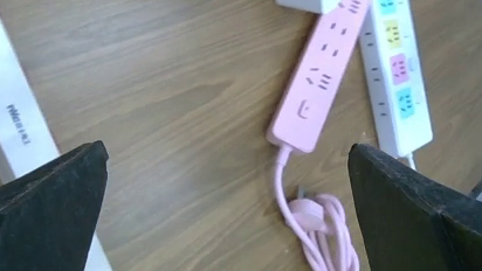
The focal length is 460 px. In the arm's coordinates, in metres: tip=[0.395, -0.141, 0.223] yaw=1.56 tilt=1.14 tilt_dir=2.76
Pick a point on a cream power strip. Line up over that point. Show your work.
Cream power strip: pixel (388, 48)
Going straight down, the gripper lands at: (48, 156)
Error right in the picture ~ 0.365 m
Error up in the picture ~ 0.124 m
Picture right, in the arm's axes = (cos(yaw), sin(yaw)) = (cos(1.56), sin(1.56)) = (0.011, 1.000)
Picture up, in the arm's axes = (-sin(yaw), cos(yaw)) = (-1.000, 0.011)
Move = error right * picture right + error up * picture up = 0.365 * (0.011, 1.000) + 0.124 * (-1.000, 0.011) = (-0.120, 0.366) m
Goal = tip + move = (0.395, -0.141) + (-0.120, 0.366) = (0.275, 0.225) m
Length of the move = sqrt((-0.120)**2 + 0.366**2) = 0.385 m
Lined up already (within 0.02 m)? 0.385 >= 0.02, so no
